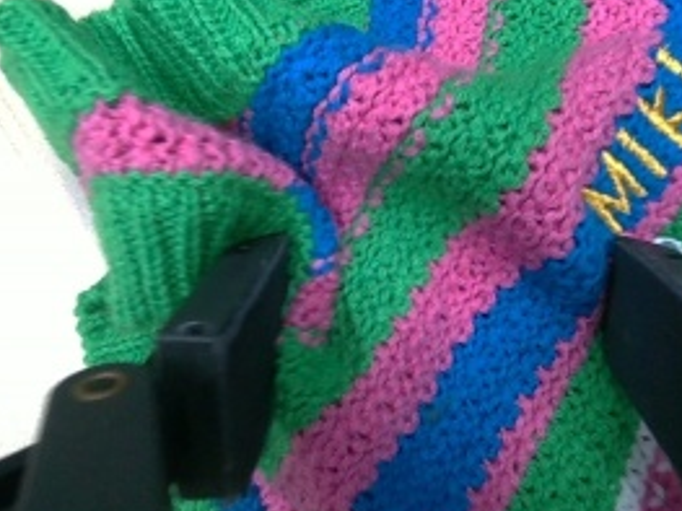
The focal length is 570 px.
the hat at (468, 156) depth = 8 centimetres.
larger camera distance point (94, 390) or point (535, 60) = Point (535, 60).
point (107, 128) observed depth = 8 centimetres.
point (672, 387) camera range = 7 centimetres.
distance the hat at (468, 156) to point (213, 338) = 4 centimetres.
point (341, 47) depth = 8 centimetres.
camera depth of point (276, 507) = 9 centimetres.
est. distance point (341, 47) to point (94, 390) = 6 centimetres.
